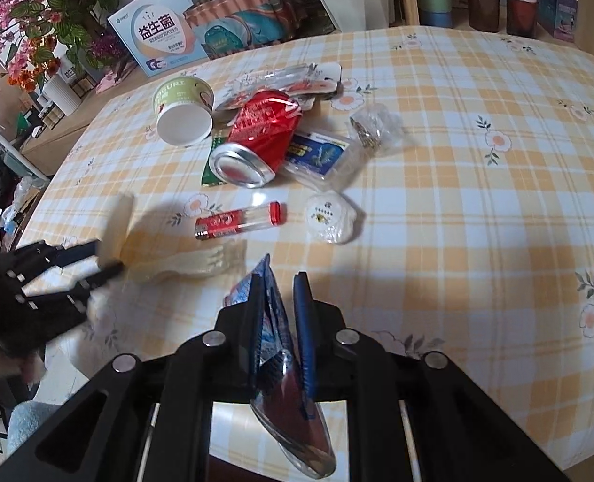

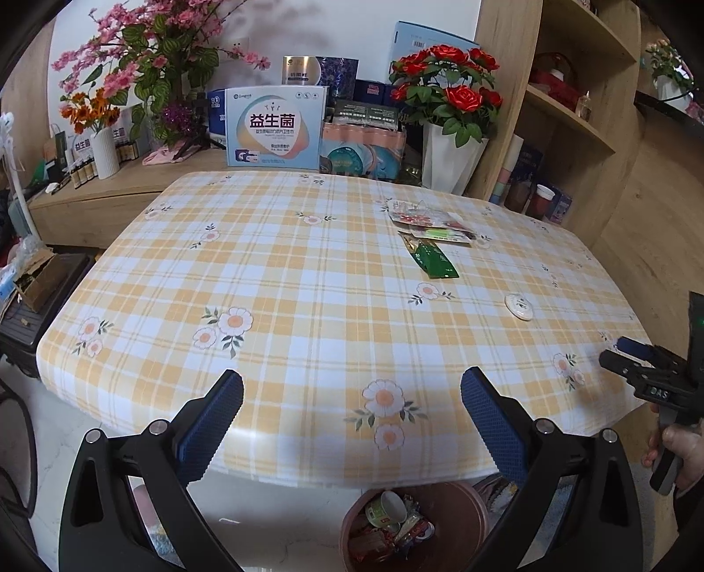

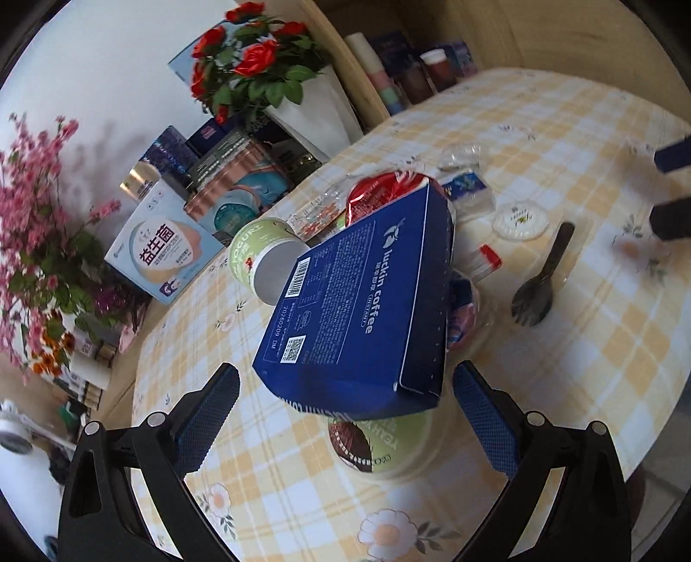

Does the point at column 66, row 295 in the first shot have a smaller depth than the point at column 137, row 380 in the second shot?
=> yes
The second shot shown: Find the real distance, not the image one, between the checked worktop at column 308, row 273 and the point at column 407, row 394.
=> 7.5 inches
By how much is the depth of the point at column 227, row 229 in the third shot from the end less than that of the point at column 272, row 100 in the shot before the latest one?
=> 11.2 inches
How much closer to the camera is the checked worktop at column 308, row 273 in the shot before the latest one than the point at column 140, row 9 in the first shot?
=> 4.5 inches
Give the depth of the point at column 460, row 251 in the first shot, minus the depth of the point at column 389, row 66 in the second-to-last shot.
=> -18.4 inches
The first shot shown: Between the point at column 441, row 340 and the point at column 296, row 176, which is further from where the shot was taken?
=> the point at column 296, row 176
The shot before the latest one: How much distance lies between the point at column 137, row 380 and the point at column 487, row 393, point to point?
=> 11.6 inches
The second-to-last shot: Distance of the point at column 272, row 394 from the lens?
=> 8.8 inches
